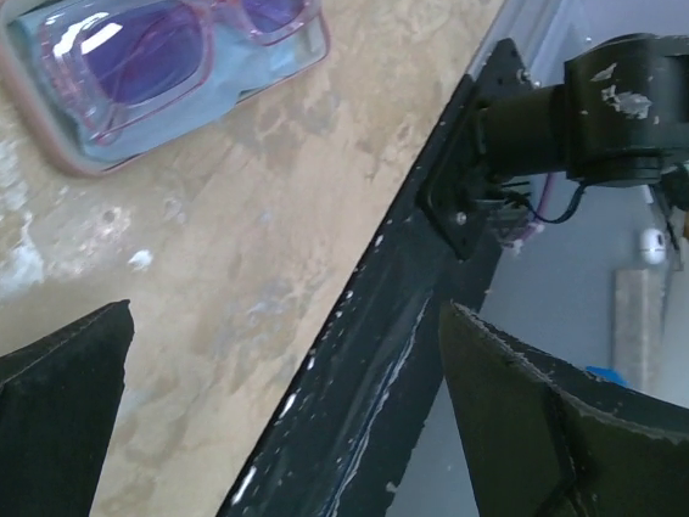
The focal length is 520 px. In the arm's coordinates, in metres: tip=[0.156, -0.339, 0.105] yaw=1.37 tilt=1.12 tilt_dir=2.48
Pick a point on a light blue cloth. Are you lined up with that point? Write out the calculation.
Light blue cloth: at (252, 66)
Spot straight below the gripper: (136, 303)
Gap right in the picture ≈ 0.039 m
Gap up in the picture ≈ 0.107 m
Picture right, in the arm's axes = (cos(yaw), sin(yaw)) = (cos(1.37), sin(1.37)) = (0.199, 0.980)
Picture up, in the arm's axes = (-sin(yaw), cos(yaw)) = (-0.980, 0.199)
Move = gap right · picture right + gap up · picture up = 0.039 · (0.199, 0.980) + 0.107 · (-0.980, 0.199) = (-0.097, 0.060) m
Target = tip + move = (0.156, -0.339) + (-0.097, 0.060) = (0.059, -0.279) m
Length of the move = √((-0.097)² + 0.060²) = 0.114 m
Lined up (within 0.02 m)? 0.114 ≥ 0.02, so no
